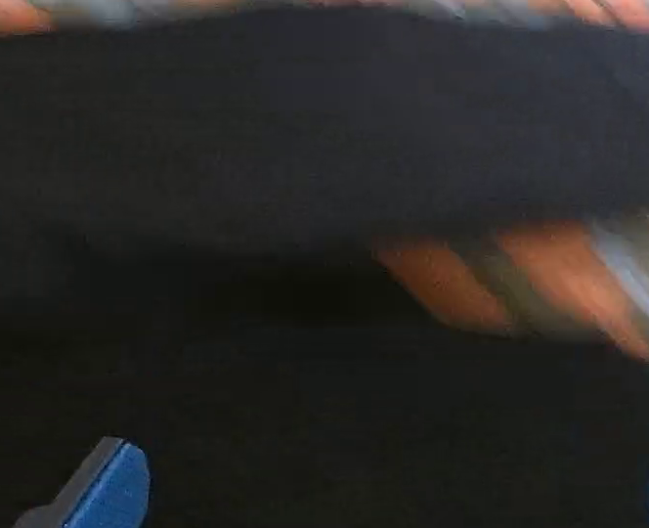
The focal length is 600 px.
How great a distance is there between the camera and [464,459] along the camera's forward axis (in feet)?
0.559

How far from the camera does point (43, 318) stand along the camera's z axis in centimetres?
17.3

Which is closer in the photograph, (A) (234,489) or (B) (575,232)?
(A) (234,489)

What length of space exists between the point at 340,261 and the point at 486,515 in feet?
0.314

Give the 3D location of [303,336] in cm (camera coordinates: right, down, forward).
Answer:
(-0.7, 2.3, 18.7)

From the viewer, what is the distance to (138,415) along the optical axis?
0.536 feet

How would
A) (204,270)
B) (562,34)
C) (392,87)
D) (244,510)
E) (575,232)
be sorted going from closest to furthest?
(244,510)
(204,270)
(575,232)
(392,87)
(562,34)

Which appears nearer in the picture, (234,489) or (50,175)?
(234,489)

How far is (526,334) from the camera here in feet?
0.653

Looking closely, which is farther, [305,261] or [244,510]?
[305,261]

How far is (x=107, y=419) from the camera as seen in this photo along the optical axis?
161 mm

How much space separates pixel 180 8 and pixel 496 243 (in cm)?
20.5

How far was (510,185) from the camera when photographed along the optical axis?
0.235 meters

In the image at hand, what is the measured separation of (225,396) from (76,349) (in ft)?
0.156

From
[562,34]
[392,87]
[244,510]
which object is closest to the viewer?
[244,510]

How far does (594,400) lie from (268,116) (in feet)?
0.553

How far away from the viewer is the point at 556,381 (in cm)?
19.0

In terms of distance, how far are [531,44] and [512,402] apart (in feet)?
0.712

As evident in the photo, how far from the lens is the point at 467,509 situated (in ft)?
0.527

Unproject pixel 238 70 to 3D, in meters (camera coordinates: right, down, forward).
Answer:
(-0.040, -0.087, 0.263)

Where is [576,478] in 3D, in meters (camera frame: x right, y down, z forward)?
(0.078, 0.068, 0.170)

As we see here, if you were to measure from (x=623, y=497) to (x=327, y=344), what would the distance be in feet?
0.355

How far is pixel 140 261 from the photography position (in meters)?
0.188
